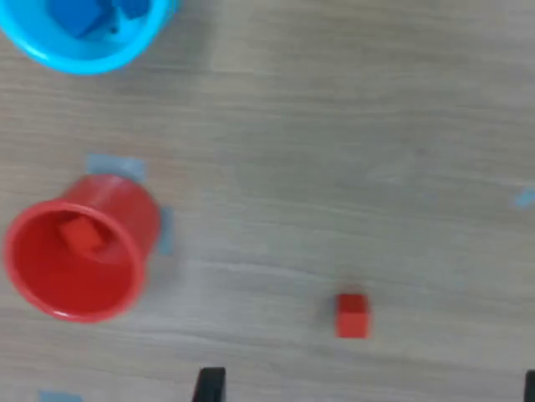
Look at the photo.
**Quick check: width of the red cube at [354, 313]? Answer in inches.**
1.0in.

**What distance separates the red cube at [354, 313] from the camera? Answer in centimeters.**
40.4cm.

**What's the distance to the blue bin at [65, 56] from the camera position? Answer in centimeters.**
28.8cm.

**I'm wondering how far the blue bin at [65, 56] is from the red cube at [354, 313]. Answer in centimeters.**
27.3cm.

